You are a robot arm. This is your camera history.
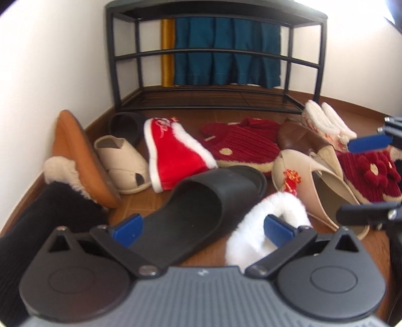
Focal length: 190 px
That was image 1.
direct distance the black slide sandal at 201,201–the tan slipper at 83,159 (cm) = 21.5
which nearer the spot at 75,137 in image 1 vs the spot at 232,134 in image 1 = spot at 75,137 in image 1
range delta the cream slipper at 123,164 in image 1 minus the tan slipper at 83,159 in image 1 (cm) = 8.3
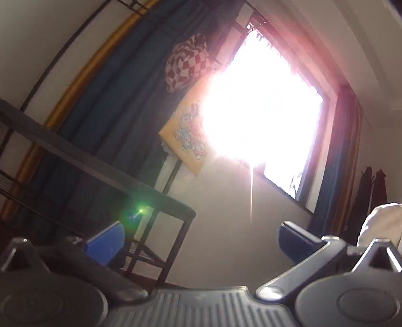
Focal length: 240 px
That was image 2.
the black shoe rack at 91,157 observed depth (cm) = 67.1
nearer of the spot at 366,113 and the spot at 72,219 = spot at 72,219
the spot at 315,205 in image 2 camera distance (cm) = 208.4
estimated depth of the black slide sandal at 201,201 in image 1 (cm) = 30.6
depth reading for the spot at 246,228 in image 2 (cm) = 157.3
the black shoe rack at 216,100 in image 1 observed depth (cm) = 76.3
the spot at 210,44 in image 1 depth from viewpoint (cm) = 75.8
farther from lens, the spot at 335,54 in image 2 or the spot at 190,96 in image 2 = spot at 335,54 in image 2
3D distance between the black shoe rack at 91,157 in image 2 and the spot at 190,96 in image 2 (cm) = 56.0
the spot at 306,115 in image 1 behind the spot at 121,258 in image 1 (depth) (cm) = 50.0
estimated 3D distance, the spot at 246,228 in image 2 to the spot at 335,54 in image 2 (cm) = 211.4
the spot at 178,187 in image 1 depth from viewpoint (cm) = 30.0
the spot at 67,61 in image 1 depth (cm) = 32.1
